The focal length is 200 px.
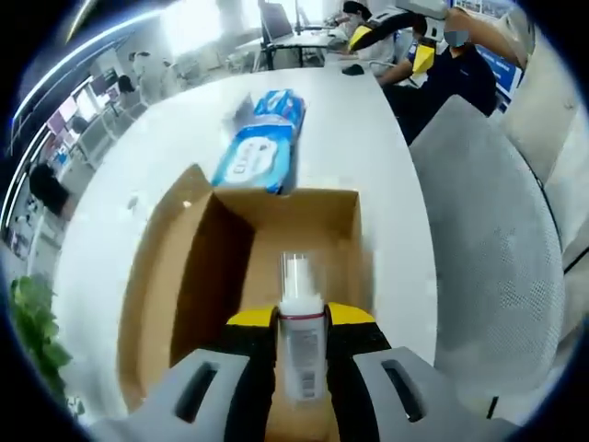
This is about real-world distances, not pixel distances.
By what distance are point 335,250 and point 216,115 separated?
19.55 inches

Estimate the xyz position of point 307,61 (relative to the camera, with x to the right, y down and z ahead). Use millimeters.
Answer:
(72, -1855, 1729)

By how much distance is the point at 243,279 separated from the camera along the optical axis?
23.1 cm

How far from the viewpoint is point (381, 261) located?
0.230m

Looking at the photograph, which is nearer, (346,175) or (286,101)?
(346,175)

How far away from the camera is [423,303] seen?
0.195m

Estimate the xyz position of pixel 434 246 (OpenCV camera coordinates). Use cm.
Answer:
(21.7, 4.4, 26.2)

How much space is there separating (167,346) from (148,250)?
182mm

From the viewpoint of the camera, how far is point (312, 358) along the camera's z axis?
9.8 cm

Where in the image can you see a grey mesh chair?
(491,249)

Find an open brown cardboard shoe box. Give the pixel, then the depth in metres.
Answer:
(221, 267), 0.205 metres

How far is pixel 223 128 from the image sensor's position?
1.370ft

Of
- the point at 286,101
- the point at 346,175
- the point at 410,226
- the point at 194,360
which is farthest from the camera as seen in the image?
the point at 286,101

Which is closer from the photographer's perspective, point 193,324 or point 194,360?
point 194,360

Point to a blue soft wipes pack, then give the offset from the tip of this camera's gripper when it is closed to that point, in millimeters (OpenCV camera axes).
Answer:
[261,153], offset (-61, -155, 168)

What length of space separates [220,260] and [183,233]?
0.056m

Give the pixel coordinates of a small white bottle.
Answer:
(302, 363)

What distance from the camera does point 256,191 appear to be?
0.188m

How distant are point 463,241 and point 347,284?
19.2 centimetres

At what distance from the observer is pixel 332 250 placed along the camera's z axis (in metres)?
0.241

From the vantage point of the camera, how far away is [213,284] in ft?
0.619
